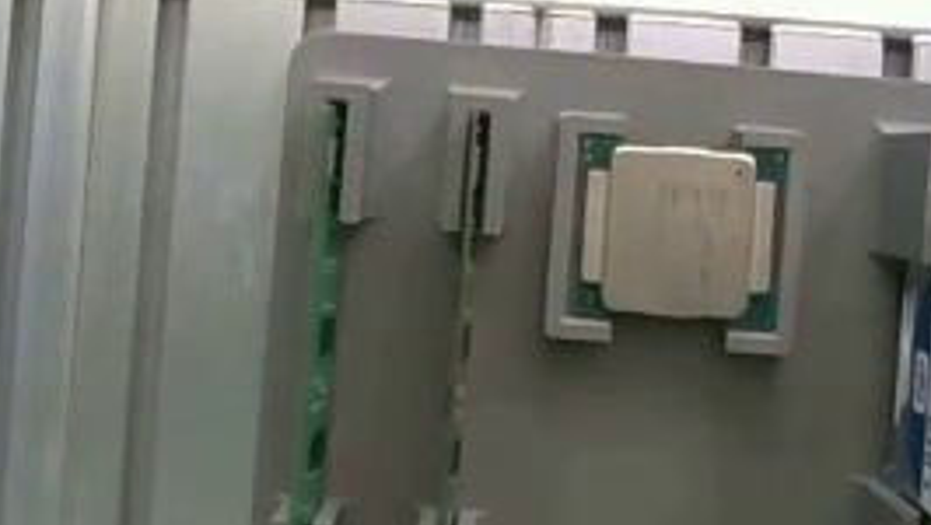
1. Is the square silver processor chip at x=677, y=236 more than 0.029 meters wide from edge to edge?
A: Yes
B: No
A
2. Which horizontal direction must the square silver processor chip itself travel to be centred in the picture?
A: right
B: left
B
